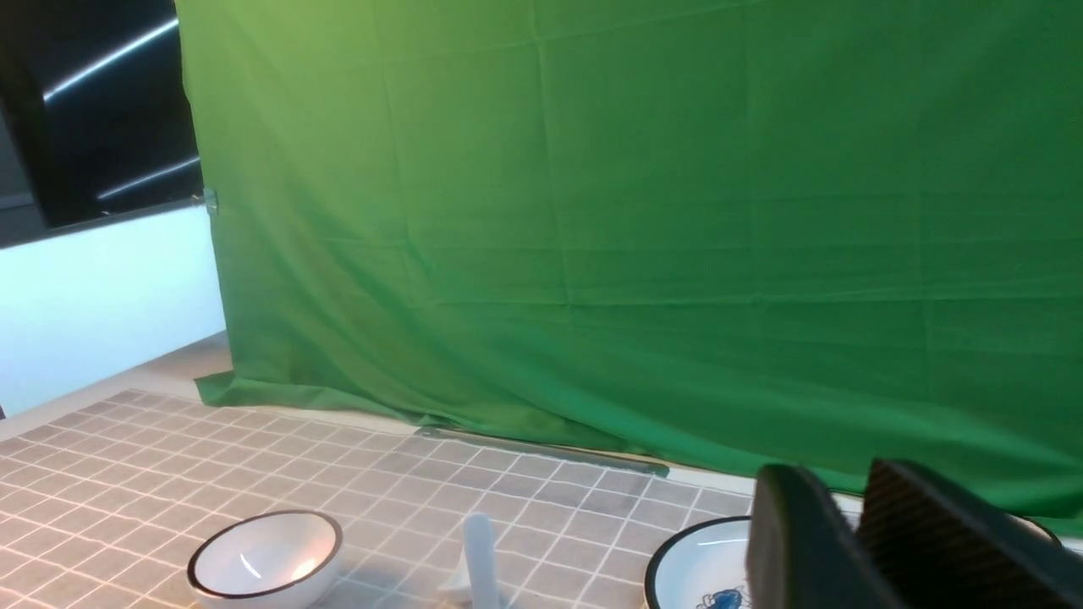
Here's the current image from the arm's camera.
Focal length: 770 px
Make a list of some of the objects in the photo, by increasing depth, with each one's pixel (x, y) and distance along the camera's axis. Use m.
white plastic object: [474, 581], 0.586 m
white plate: [701, 566], 0.610 m
white bowl: [286, 559], 0.622 m
green cloth: [830, 237], 0.649 m

